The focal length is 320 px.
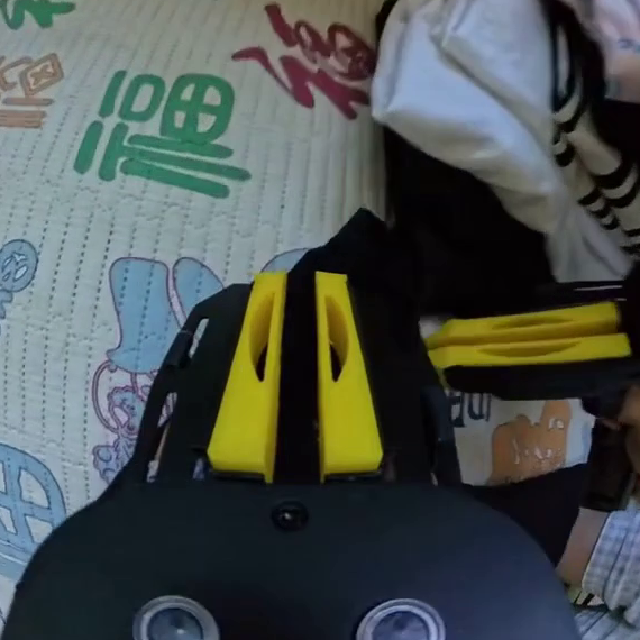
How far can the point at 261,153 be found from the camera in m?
0.176

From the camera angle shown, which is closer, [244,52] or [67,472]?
[67,472]

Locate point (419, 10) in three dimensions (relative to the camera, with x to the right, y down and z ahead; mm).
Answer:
(76, -210, 145)

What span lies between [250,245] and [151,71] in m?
0.142

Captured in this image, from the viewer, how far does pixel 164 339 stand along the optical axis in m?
0.157

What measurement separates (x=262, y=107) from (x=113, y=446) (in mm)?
227

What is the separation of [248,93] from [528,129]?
18.6 centimetres

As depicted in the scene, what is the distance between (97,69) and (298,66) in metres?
0.147

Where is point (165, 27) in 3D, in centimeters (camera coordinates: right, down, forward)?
(-11.2, -20.9, 14.6)

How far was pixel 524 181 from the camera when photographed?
15.8 cm

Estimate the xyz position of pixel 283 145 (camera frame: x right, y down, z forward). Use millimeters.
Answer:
(-23, -111, 181)

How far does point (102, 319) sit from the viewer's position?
145 millimetres

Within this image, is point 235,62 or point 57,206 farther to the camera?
point 235,62

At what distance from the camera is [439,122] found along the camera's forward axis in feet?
0.467

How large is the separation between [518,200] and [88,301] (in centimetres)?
26.8

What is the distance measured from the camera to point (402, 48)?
145 mm

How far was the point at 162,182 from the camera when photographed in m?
0.154

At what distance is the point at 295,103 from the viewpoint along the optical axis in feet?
0.603

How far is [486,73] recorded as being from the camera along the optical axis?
0.133m

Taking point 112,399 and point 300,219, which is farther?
point 300,219

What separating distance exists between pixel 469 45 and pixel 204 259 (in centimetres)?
20.4
